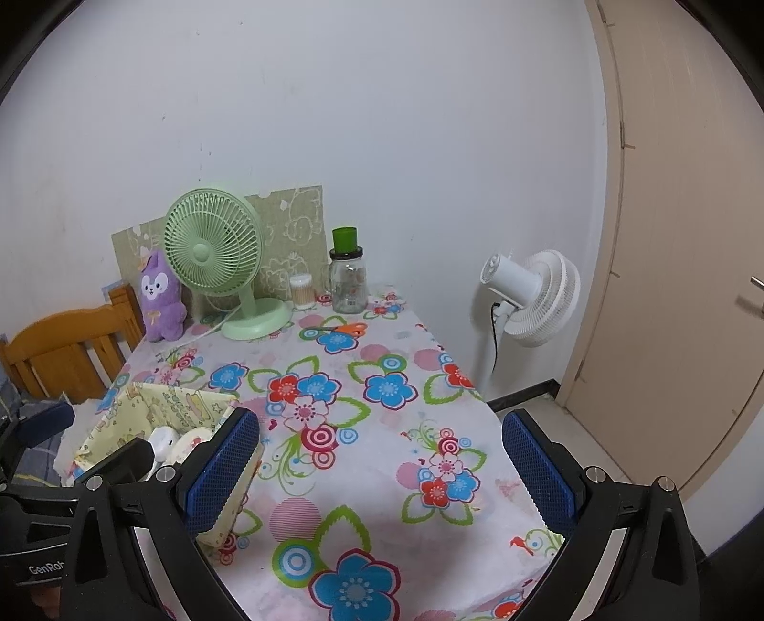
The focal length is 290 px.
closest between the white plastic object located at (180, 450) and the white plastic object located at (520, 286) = white plastic object located at (180, 450)
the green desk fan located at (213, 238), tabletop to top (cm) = 30
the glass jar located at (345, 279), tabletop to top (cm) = 13
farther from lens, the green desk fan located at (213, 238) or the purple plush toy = purple plush toy
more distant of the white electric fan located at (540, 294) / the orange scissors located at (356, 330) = white electric fan
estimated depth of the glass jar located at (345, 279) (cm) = 62
